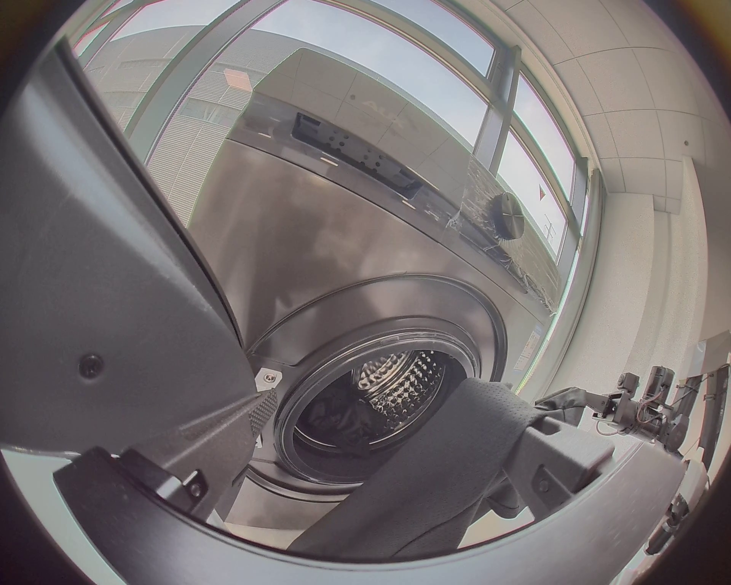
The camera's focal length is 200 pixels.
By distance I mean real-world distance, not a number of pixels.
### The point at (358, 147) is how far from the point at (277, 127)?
around 6.5 cm

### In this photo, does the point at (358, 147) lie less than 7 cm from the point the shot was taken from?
nope

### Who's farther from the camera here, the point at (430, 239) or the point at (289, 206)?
the point at (430, 239)

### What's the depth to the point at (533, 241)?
around 24.1 cm

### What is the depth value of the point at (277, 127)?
around 11.5 cm

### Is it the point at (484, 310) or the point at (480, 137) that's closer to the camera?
the point at (484, 310)

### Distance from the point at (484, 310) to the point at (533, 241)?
around 14.5 cm

